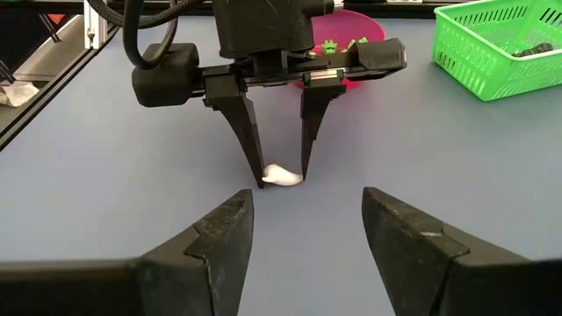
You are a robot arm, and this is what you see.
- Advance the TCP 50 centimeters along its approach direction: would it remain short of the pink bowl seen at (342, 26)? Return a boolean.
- False
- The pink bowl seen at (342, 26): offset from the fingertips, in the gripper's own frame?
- Move the gripper 0.065 meters to the right, 0.082 meters up and 0.278 meters forward.
